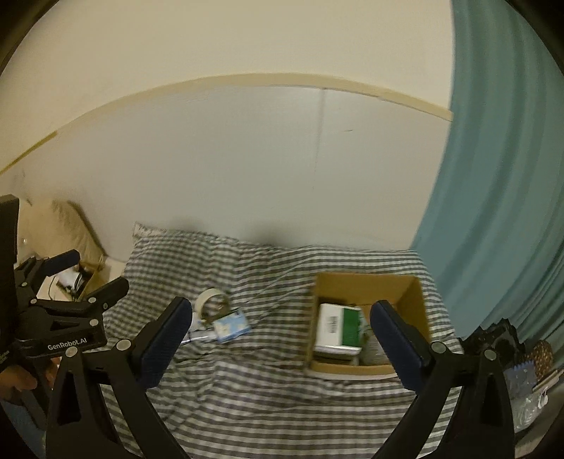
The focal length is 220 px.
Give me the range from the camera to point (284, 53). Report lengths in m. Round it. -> 0.33 m
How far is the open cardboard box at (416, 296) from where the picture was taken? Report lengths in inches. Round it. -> 15 in
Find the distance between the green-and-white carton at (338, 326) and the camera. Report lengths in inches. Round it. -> 13 in
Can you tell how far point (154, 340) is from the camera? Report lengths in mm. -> 70 mm
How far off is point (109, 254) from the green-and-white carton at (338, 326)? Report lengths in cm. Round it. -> 94 cm
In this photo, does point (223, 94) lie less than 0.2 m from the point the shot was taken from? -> no
